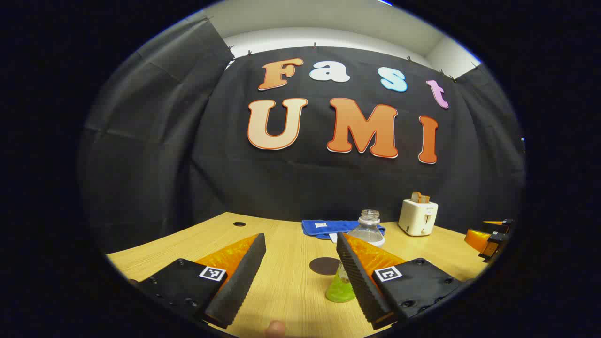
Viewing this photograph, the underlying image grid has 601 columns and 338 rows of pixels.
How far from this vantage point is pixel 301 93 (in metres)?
0.716

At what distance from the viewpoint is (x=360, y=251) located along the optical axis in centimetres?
10.4

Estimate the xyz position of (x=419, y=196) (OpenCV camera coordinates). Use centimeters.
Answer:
(55.6, 13.1, 52.7)

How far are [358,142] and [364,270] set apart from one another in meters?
0.691

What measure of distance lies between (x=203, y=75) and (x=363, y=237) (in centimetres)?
114.0

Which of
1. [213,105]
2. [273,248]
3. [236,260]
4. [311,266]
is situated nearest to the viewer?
[236,260]

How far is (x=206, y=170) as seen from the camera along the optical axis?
0.701 metres

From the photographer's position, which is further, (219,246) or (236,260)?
(219,246)

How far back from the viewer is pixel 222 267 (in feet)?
0.246

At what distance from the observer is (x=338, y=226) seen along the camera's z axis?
60.5cm

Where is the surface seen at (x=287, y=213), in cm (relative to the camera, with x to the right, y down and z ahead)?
(-6.5, 22.7, 70.1)

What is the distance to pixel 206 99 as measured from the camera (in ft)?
2.253

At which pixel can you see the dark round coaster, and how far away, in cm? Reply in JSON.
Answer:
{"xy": [325, 265], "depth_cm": 32.5}

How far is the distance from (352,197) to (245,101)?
83.5cm

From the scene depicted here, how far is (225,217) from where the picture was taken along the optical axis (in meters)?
0.631

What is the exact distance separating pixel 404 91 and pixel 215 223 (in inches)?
51.05

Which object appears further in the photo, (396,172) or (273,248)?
(396,172)

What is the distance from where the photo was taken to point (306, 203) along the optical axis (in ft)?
2.289
